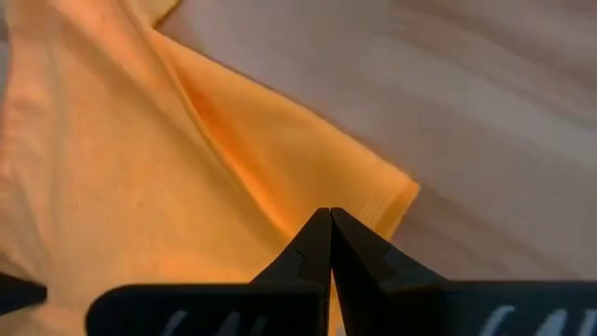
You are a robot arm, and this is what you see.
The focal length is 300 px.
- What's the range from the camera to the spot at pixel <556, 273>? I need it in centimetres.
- around 12.3 centimetres
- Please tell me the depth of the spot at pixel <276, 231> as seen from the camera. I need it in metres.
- around 0.162 metres
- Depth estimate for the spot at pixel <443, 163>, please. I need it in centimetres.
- around 13.4 centimetres
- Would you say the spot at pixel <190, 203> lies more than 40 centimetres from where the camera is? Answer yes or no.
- no
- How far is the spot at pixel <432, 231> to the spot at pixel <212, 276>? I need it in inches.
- around 5.0 inches
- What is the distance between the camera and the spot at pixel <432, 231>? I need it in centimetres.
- around 13.9 centimetres
